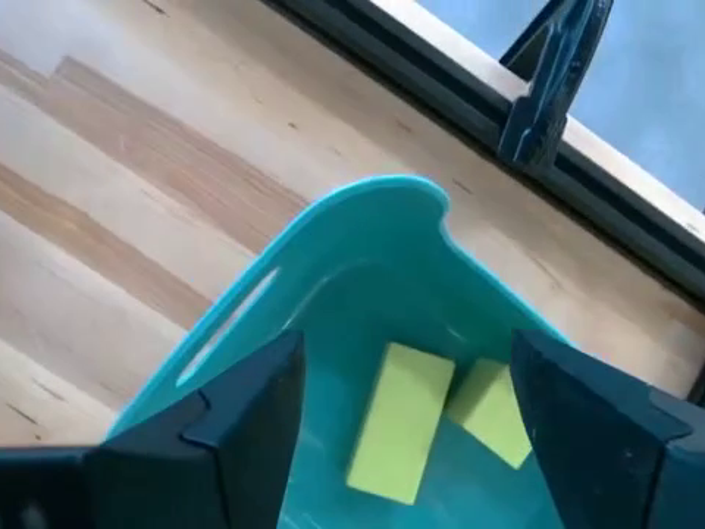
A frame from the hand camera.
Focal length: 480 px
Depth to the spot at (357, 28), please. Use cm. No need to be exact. 21 cm
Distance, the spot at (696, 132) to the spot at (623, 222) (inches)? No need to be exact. 49 in
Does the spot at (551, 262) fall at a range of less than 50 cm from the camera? Yes
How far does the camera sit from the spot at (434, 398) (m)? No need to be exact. 0.20 m
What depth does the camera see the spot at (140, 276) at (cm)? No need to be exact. 21 cm
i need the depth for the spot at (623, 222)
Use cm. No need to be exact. 21 cm
